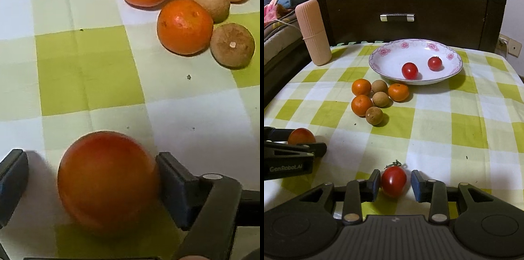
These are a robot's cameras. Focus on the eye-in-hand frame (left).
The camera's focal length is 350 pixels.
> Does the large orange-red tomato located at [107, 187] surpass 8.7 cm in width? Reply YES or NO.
NO
